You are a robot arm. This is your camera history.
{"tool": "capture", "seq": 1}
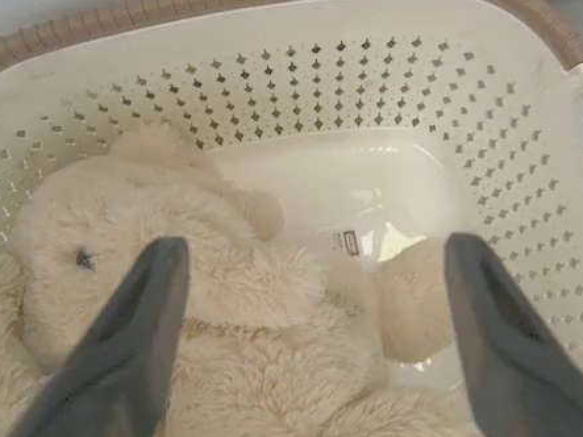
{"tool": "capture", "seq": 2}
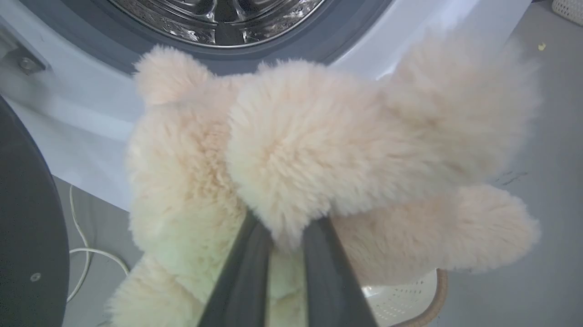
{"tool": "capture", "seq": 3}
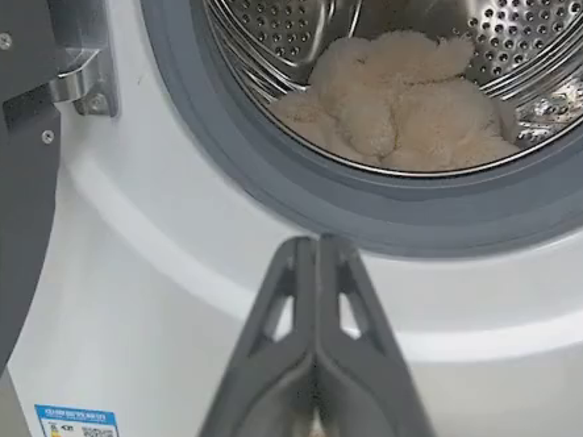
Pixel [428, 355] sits 46.1 centimetres from the camera.
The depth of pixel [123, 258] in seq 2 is 48.7 centimetres.
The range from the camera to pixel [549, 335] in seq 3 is 44.4 centimetres.
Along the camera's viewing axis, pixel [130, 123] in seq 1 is 35.5 centimetres out.
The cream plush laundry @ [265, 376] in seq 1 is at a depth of 27.4 centimetres.
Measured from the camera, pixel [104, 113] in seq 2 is 24.3 centimetres away.
